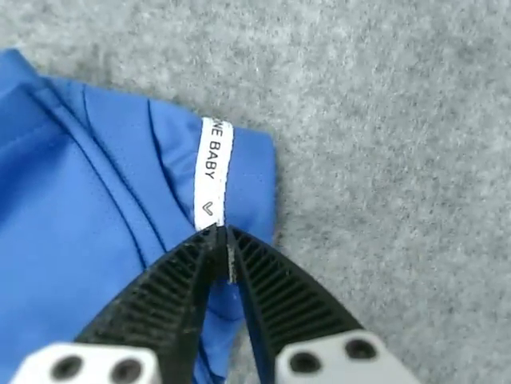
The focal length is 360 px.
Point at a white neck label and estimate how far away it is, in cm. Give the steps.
Pixel: (213, 171)
Edge pixels: (194, 173), (227, 176)
Size in pixels = sqrt((227 - 194)**2 + (176 - 173)**2) = 33 px
Real size ~ 1.2 cm
Depth = focal length * real size / size in pixels = 360 * 1.2 / 33 = 13.1 cm
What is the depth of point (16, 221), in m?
0.126
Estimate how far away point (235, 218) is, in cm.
13.5
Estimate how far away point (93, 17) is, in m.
0.132
